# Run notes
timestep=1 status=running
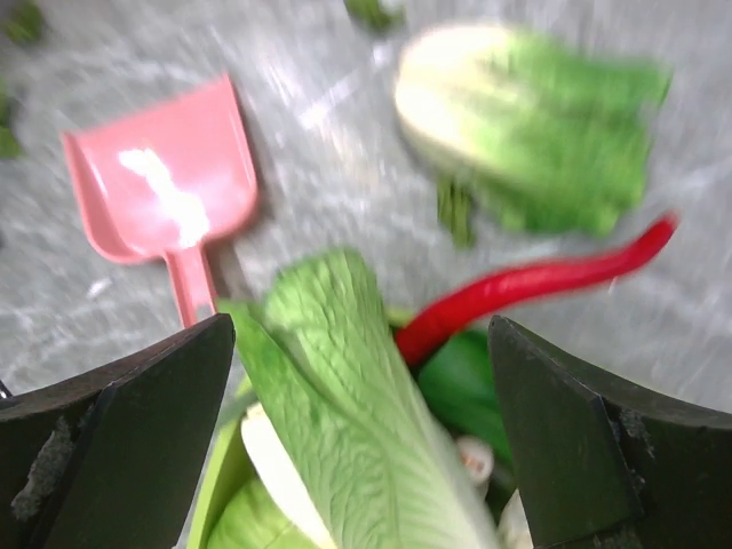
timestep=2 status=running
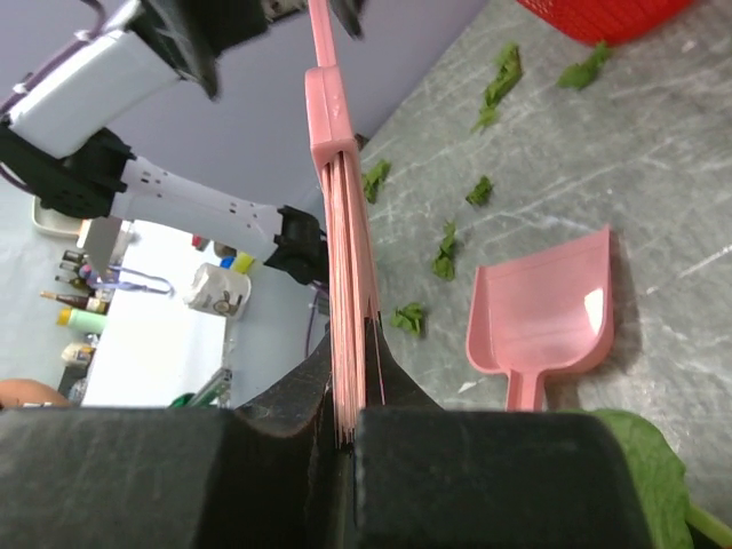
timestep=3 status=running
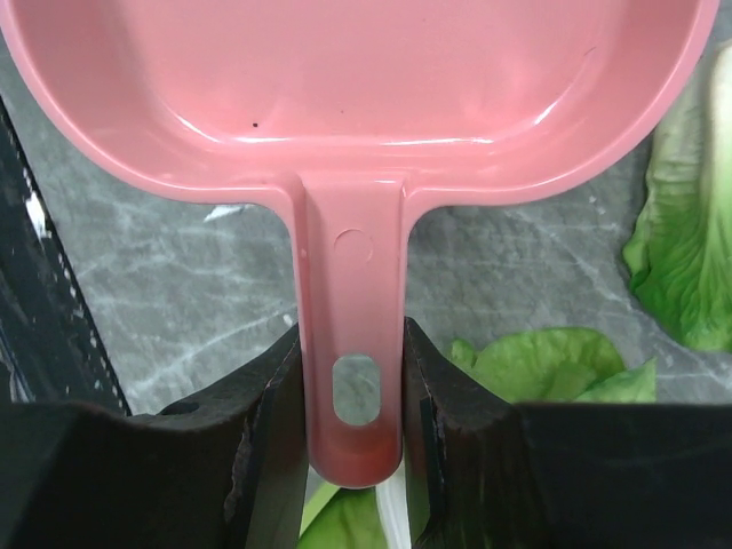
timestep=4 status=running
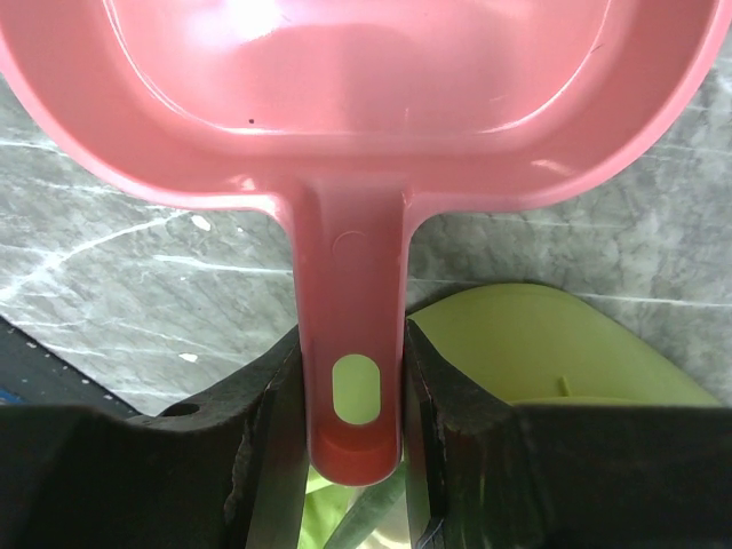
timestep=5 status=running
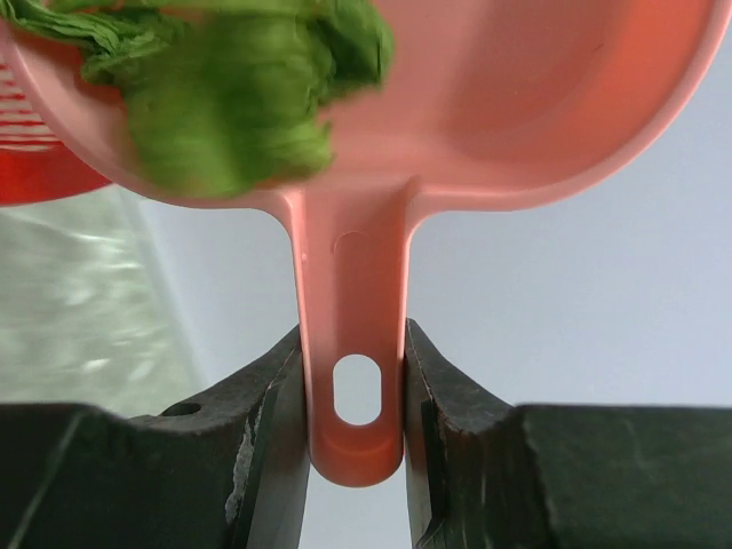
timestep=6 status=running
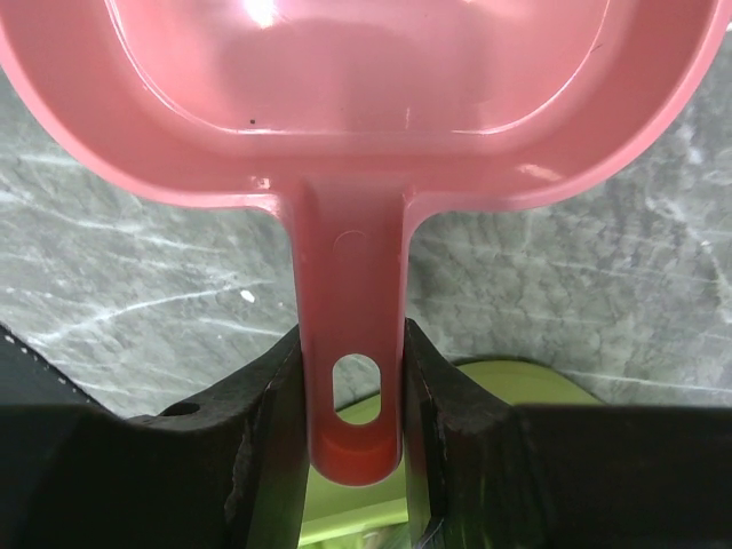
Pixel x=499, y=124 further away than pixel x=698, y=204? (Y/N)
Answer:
N
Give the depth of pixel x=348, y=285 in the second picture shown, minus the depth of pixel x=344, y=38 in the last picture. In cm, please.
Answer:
-2.4 cm
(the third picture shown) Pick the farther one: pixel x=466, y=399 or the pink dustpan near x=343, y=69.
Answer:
The pink dustpan near x=343, y=69
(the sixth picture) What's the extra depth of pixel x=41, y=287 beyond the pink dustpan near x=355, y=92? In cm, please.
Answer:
~8.8 cm
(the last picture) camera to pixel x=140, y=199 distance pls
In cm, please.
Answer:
~17.0 cm
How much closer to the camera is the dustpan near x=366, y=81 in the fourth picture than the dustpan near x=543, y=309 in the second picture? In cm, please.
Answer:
30.0 cm
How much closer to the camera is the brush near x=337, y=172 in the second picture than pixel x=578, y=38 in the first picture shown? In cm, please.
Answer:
25.5 cm
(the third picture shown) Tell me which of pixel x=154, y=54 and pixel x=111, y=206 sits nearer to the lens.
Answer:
Pixel x=154, y=54
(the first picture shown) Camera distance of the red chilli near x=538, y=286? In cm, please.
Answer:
~22.9 cm
